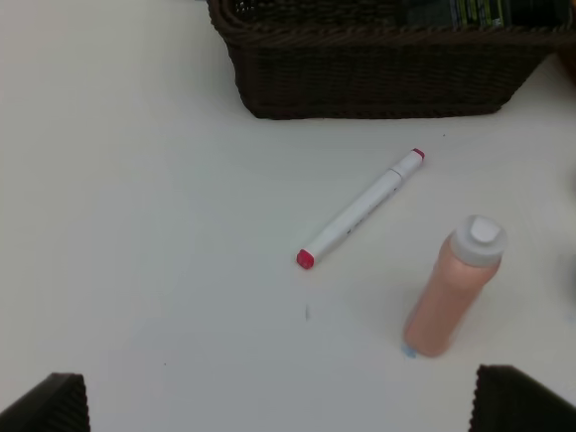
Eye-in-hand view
Reading the photo as a north-up map, which of the pink bottle at (471,253) or the marker at (395,176) would you reach first when walking in from its northern edge?
The marker
Sorting items by how far they are from the camera, farthest first, does the pink bottle at (471,253) come after the marker at (395,176)?
Yes
If the marker at (395,176) were moved to exactly where the pink bottle at (471,253) is, would it look smaller in the photo?
No
